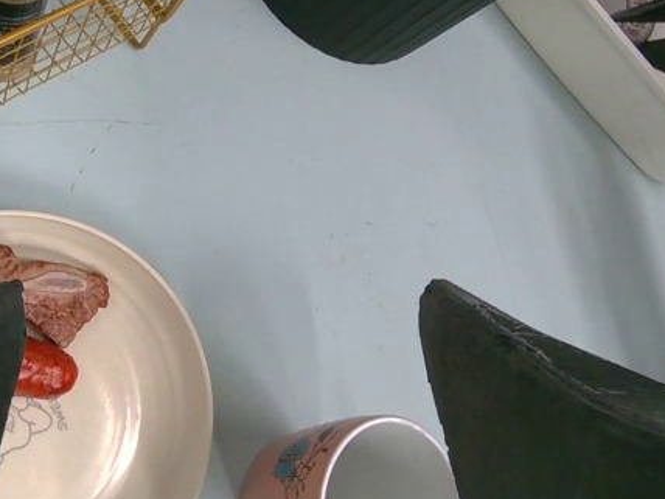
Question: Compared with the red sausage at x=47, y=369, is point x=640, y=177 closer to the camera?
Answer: no

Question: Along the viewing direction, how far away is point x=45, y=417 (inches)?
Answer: 12.8 in

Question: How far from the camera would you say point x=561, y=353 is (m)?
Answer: 0.106 m

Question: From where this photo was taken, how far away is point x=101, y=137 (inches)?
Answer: 14.9 in

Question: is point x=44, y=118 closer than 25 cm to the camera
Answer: no

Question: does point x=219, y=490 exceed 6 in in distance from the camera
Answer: yes

